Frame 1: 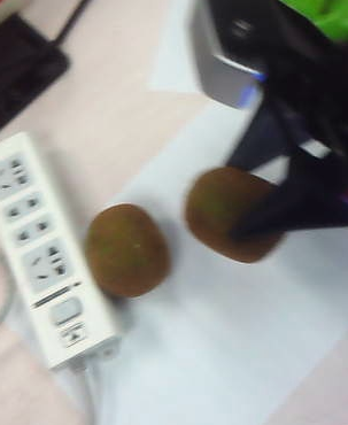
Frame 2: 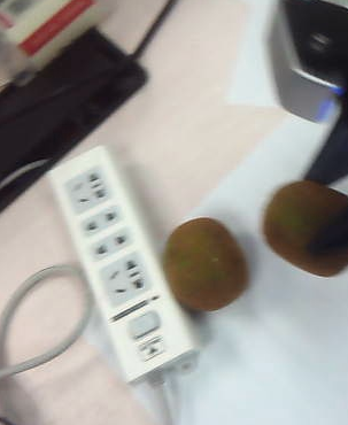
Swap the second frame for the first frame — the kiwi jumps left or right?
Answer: Left.
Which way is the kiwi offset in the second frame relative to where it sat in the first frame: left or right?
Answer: Right.
